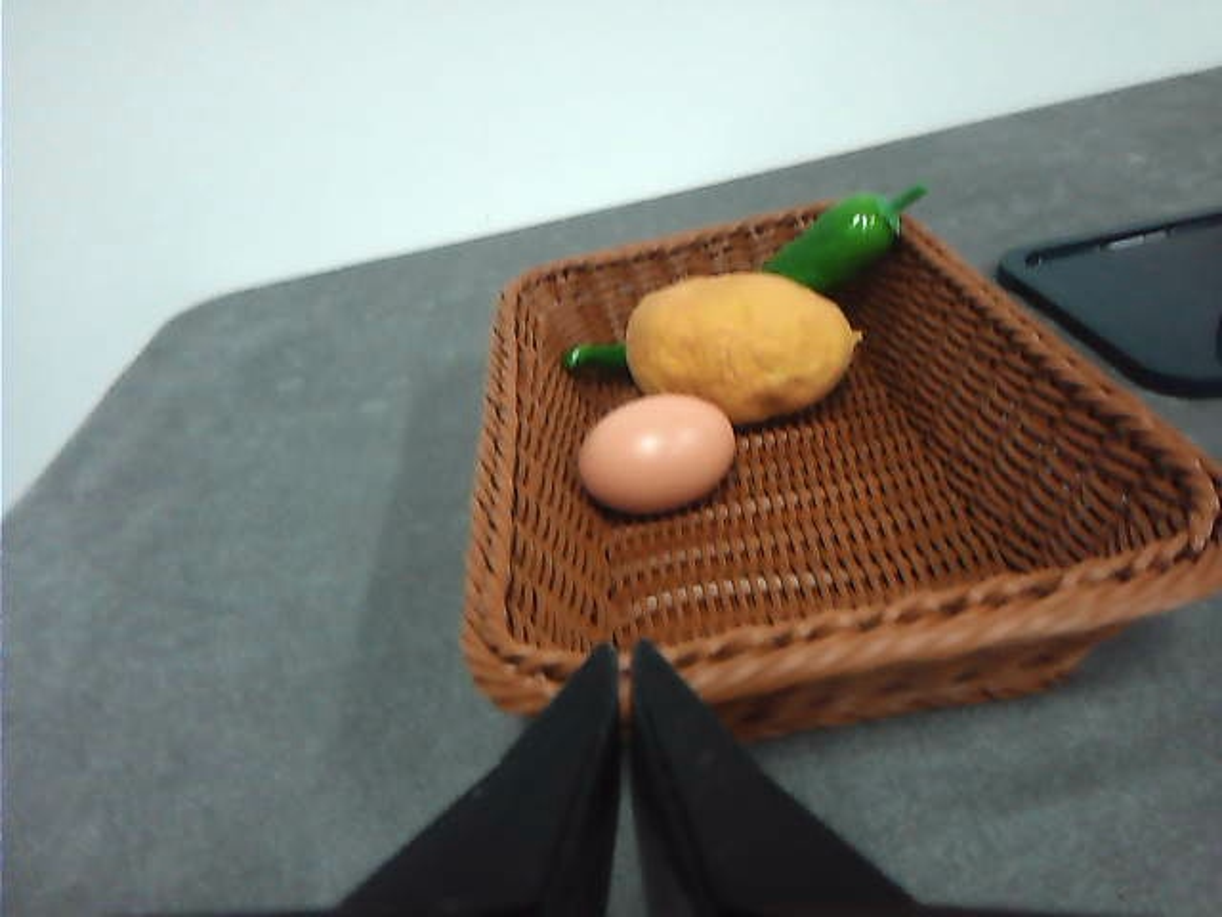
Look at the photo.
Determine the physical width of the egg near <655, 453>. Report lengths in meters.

0.059 m.

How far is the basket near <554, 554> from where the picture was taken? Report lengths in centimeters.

27.9 cm.

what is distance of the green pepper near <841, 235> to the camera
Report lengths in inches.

15.0 in.

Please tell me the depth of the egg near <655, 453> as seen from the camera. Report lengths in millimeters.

308 mm.

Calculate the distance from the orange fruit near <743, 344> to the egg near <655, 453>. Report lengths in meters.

0.061 m.

